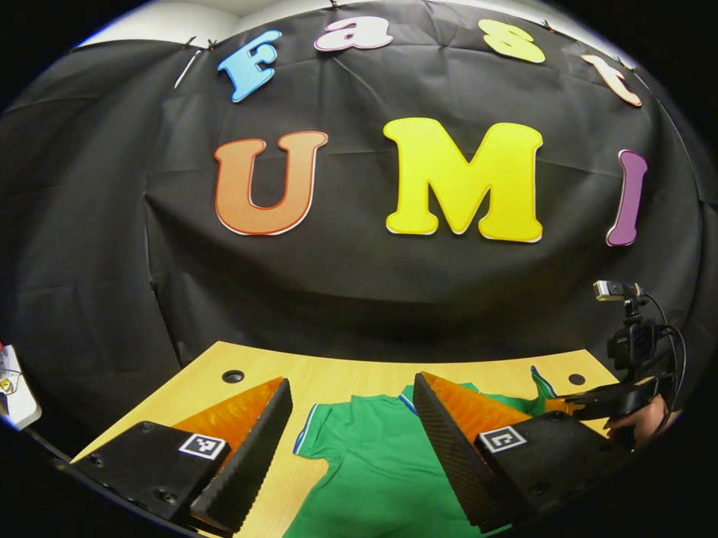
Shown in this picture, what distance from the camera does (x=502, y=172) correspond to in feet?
1.215

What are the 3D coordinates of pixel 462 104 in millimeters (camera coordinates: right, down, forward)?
(216, -392, 354)

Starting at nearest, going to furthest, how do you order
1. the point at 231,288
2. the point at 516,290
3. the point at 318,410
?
the point at 318,410
the point at 516,290
the point at 231,288

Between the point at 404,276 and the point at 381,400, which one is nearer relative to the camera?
the point at 381,400

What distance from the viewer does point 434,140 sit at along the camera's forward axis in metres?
0.391

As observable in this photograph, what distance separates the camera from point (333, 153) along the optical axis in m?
0.432

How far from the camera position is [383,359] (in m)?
0.524

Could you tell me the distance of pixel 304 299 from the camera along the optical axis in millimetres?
506

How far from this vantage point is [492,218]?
39.9 centimetres

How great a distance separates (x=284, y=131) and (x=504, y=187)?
478 mm

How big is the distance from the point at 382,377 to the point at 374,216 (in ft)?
1.224

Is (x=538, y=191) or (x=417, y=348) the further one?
(x=417, y=348)

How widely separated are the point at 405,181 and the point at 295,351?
0.503 meters

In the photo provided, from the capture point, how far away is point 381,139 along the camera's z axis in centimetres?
41.4

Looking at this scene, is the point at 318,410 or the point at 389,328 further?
the point at 389,328

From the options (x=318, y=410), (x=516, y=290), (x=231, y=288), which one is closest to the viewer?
(x=318, y=410)

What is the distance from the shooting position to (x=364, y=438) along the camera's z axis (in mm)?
282

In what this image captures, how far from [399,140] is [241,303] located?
545mm

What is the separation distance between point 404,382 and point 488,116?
65.4 cm

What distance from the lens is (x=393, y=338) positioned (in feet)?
1.664

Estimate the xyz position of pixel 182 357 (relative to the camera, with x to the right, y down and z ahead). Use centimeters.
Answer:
(-58.9, 33.3, 58.8)

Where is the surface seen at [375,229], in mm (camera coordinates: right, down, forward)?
(32, -88, 454)

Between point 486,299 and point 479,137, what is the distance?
1.247ft
